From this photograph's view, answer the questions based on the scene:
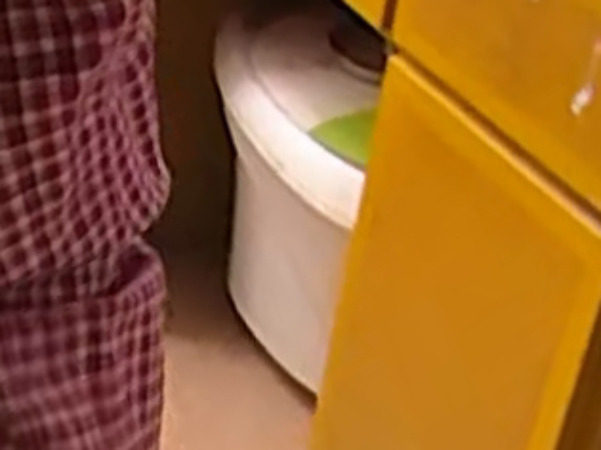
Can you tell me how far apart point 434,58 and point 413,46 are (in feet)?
0.101

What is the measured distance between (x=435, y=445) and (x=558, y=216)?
27.3 centimetres

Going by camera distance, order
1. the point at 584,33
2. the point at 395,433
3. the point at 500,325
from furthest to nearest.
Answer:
the point at 395,433 > the point at 500,325 > the point at 584,33

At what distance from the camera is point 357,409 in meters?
1.245

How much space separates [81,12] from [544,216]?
72.6cm

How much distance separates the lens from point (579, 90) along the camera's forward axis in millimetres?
922

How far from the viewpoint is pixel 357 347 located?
1.239 metres

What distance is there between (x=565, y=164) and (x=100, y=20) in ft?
2.283

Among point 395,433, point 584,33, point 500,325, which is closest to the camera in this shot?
point 584,33

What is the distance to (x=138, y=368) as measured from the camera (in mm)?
371

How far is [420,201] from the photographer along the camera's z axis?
1114 millimetres

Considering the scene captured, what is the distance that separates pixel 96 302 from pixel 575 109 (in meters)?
0.624

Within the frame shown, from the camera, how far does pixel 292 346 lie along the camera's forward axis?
5.111 feet

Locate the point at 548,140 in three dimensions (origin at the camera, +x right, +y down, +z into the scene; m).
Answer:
(0.178, -0.061, 0.954)

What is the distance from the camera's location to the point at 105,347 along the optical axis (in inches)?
14.20

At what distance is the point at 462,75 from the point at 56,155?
2.514 feet

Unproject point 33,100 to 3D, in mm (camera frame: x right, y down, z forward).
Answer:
(-57, -27, 290)

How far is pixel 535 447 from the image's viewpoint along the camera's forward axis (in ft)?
3.376

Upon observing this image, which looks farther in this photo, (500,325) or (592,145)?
(500,325)

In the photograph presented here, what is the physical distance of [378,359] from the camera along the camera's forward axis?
3.956 ft

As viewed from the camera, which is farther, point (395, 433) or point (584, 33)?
point (395, 433)

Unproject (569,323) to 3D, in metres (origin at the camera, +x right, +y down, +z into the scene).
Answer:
(0.195, 0.071, 0.970)
